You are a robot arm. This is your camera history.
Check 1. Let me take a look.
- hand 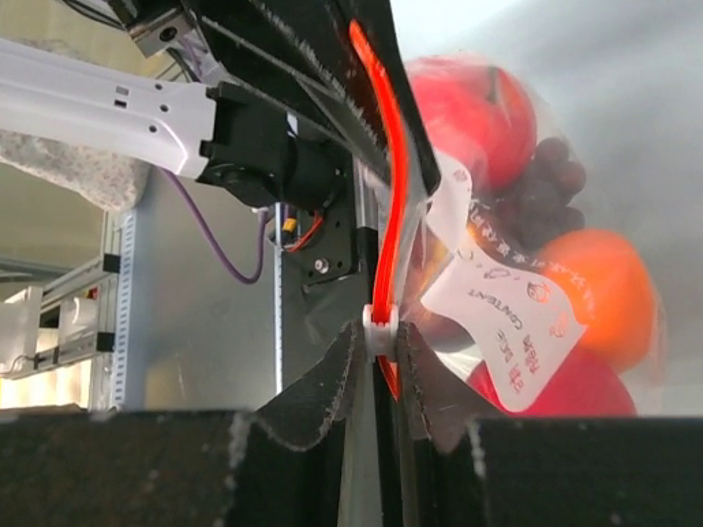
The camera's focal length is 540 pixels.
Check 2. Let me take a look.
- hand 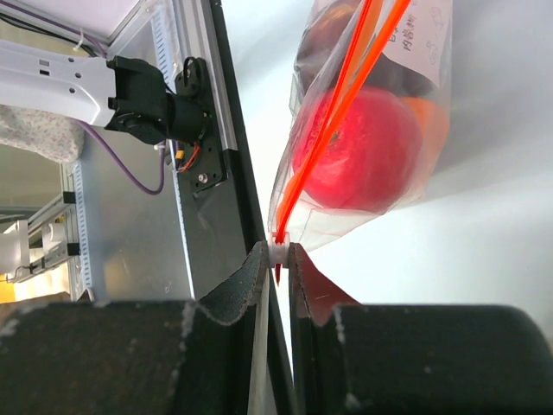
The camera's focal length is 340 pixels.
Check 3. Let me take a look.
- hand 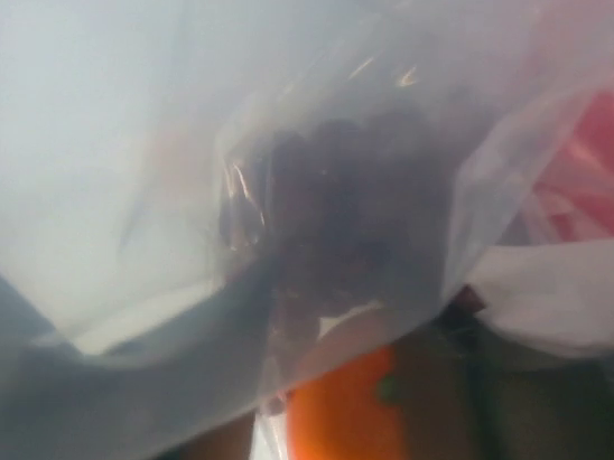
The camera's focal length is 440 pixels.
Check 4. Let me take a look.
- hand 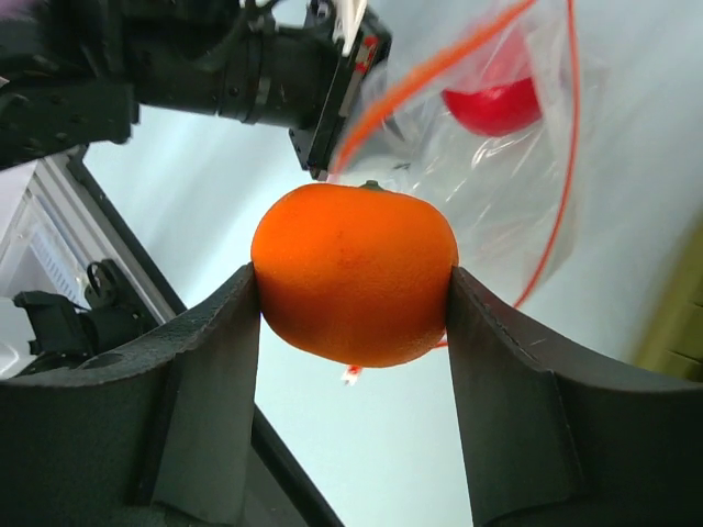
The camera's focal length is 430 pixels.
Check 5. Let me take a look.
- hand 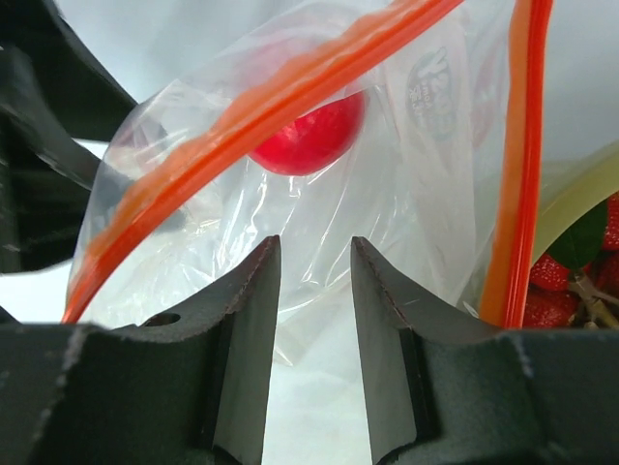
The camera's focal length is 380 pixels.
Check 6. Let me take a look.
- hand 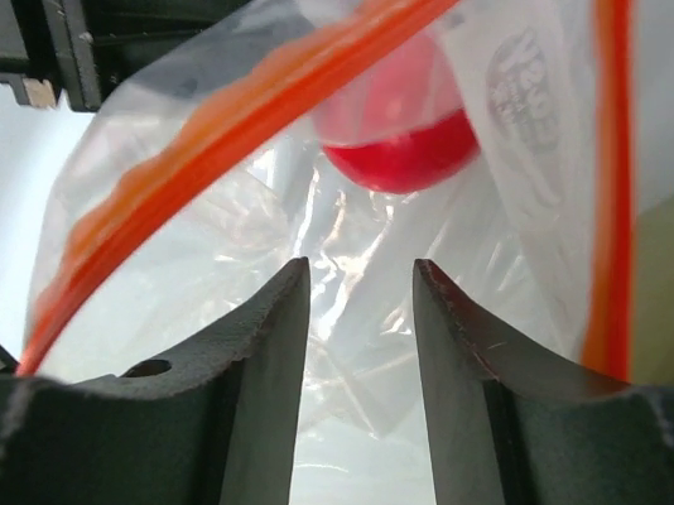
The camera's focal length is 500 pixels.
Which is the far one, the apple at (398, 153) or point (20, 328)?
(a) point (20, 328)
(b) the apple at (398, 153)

(a) point (20, 328)

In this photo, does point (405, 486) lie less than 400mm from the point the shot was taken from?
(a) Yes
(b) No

(a) Yes

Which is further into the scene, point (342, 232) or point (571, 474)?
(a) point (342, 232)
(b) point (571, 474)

(a) point (342, 232)

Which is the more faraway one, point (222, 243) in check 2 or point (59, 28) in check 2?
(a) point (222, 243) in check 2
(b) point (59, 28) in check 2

(b) point (59, 28) in check 2

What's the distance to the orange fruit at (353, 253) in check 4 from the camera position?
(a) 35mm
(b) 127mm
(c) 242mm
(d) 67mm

(b) 127mm

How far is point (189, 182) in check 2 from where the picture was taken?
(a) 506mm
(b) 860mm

(a) 506mm

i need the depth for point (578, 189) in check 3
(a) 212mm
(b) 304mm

(a) 212mm

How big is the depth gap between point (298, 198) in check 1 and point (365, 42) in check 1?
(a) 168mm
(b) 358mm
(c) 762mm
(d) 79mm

(b) 358mm

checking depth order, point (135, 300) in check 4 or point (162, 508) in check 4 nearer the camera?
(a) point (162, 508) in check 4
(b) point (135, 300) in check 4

(a) point (162, 508) in check 4

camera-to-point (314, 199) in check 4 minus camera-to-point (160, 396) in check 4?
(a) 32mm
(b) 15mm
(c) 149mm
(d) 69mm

(d) 69mm

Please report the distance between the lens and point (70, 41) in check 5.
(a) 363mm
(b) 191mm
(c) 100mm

(b) 191mm

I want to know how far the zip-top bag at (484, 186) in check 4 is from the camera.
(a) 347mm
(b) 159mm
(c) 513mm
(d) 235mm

(a) 347mm

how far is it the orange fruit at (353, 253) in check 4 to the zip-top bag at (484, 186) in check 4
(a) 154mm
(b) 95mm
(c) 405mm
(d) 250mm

(d) 250mm

